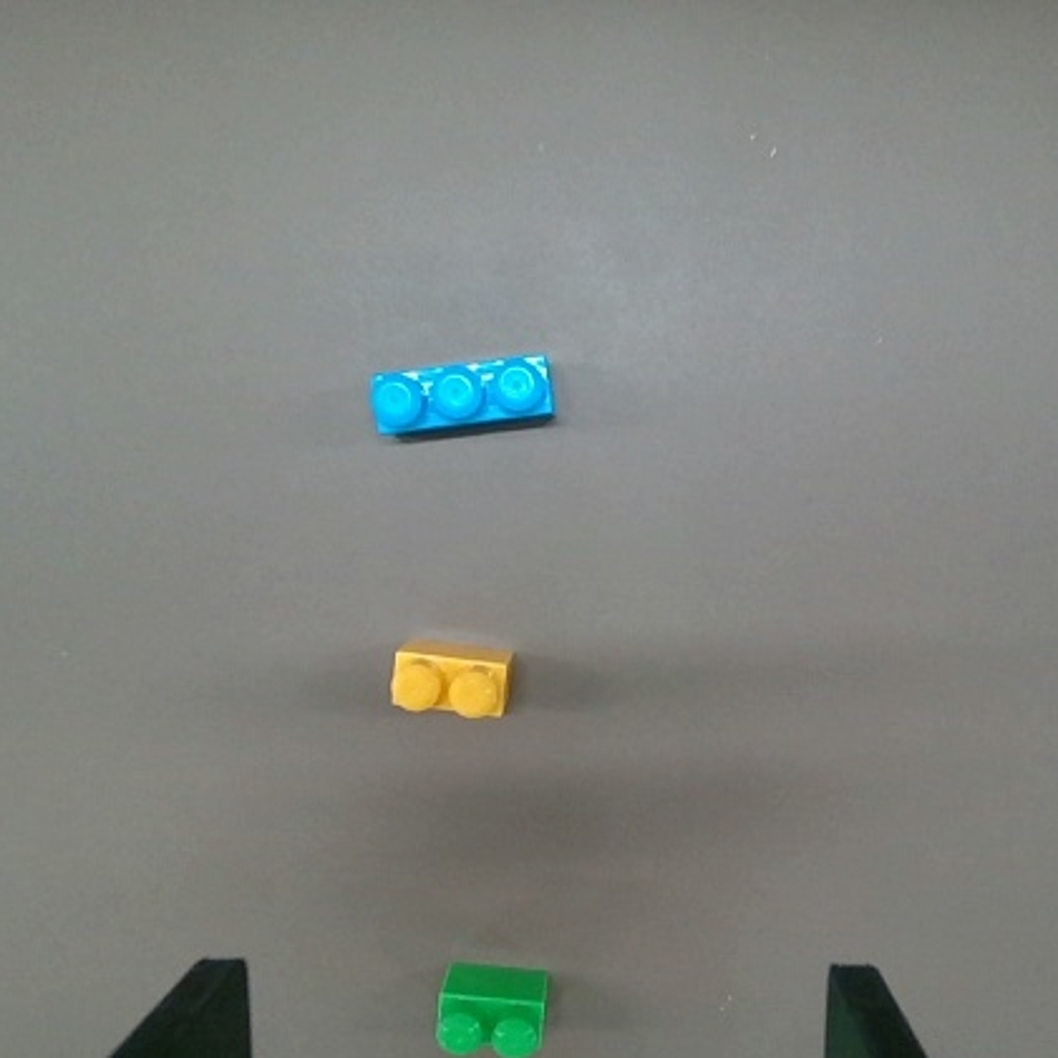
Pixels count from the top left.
In the real world, the longest dimension of the yellow block located at 454,678 is about 2.4 inches.
To fit around the yellow block located at 454,678, the fingers should spread 1.4 inches.
